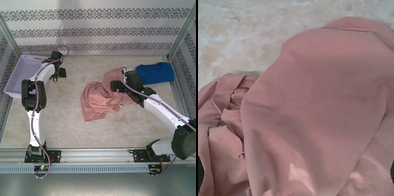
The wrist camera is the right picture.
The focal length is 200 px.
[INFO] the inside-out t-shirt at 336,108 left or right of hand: right
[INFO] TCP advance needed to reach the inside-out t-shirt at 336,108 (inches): 5.5
